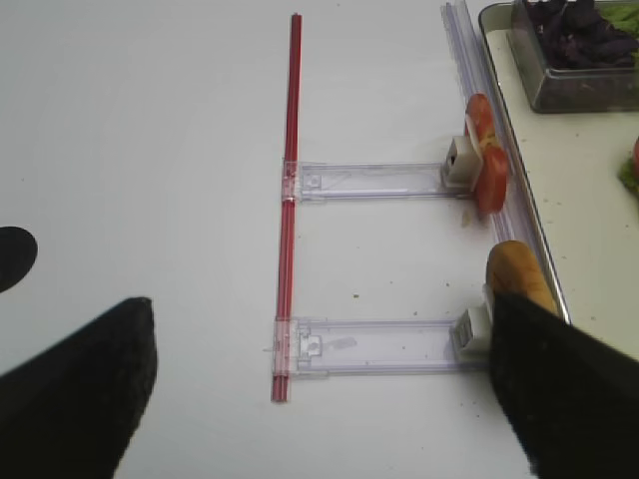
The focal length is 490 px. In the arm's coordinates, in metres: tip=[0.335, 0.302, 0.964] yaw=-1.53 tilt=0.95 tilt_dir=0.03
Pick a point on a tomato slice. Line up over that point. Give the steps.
Tomato slice: pixel (493, 177)
Going straight down, the gripper lands at: (318, 450)
Offset right in the picture ≈ 0.121 m
Offset up in the picture ≈ 0.161 m
Picture right, in the arm's axes = (cos(yaw), sin(yaw)) = (cos(-1.53), sin(-1.53)) = (0.041, -0.999)
Picture up, in the arm's axes = (-sin(yaw), cos(yaw)) = (0.999, 0.041)
Move = offset right × picture right + offset up × picture up = 0.121 × (0.041, -0.999) + 0.161 × (0.999, 0.041) = (0.166, -0.114) m
Target = tip + move = (0.335, 0.302) + (0.166, -0.114) = (0.501, 0.188) m
Distance to move = √(0.166² + (-0.114)²) = 0.201 m
Lined up already (within 0.02 m)? 0.201 ≥ 0.02, so no
